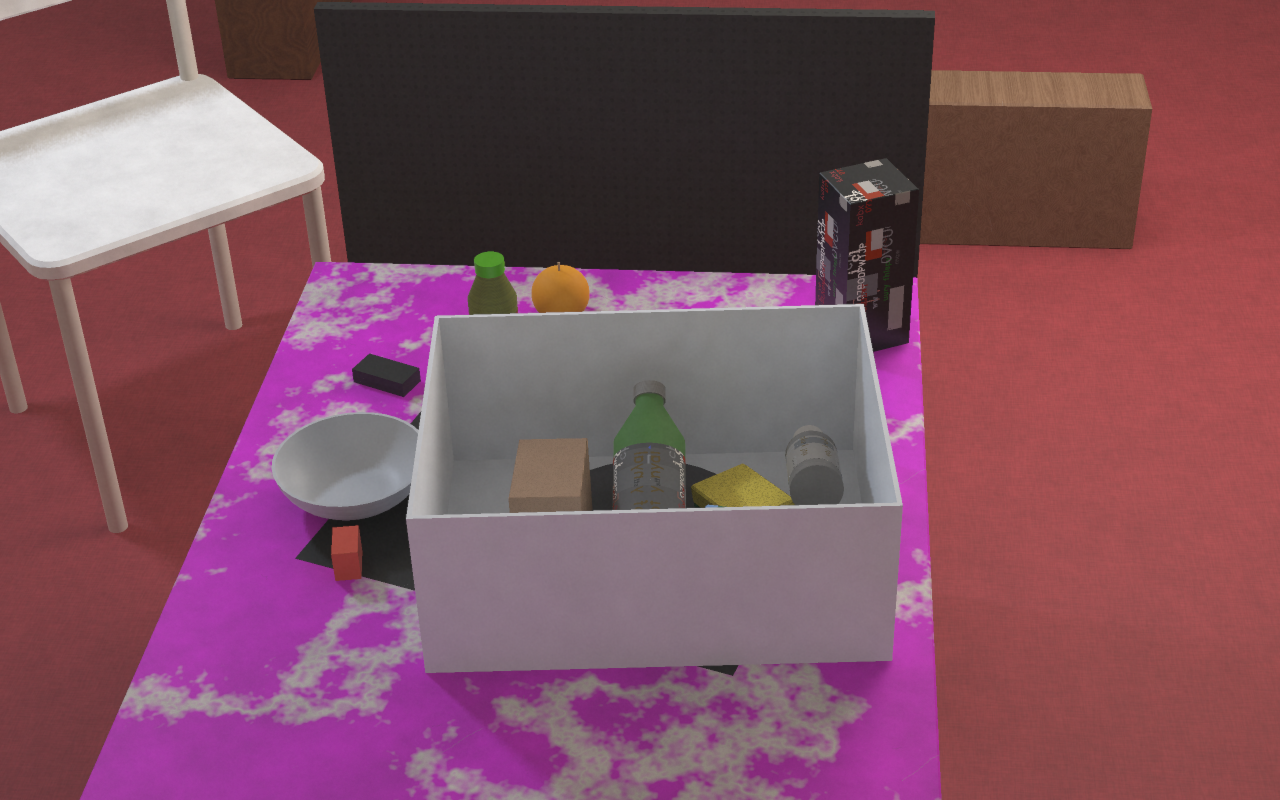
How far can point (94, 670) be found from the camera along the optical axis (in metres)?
2.548

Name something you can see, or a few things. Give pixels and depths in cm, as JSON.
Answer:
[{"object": "bowl", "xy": [347, 465], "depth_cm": 187.3}, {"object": "block", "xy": [386, 375], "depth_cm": 197.8}]

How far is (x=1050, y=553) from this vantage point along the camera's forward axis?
2691mm

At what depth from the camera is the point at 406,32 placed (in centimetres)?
220.2

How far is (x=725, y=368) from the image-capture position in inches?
71.60

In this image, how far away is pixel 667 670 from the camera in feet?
5.366

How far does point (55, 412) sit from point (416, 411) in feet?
4.219

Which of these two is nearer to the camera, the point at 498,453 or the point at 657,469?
the point at 657,469

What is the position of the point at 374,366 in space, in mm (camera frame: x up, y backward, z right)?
(35, -1992, -276)

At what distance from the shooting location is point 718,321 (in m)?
1.788

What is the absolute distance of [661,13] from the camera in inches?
85.05

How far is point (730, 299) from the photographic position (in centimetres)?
211.1

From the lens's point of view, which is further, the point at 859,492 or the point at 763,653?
the point at 859,492

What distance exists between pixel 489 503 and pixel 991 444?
127.3 cm

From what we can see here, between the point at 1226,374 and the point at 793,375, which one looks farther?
the point at 1226,374

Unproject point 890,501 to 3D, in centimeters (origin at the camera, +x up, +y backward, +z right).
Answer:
(-8.4, -158.6, 20.8)

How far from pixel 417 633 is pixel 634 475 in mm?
236

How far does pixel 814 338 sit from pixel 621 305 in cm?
36.1
